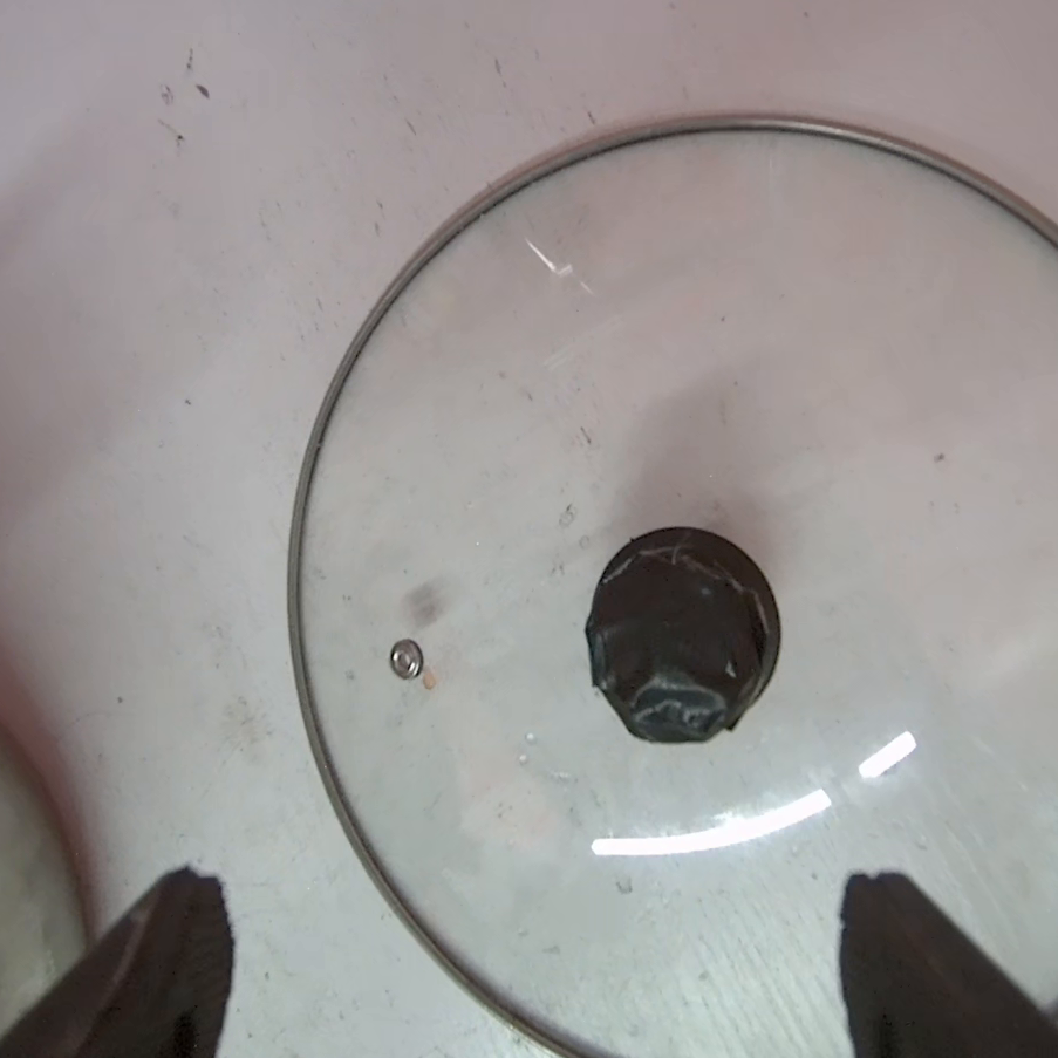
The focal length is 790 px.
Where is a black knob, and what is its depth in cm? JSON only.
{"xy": [684, 627], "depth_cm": 16.4}
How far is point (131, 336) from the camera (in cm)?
27.5
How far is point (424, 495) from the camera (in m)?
0.237
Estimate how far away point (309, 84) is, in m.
0.257
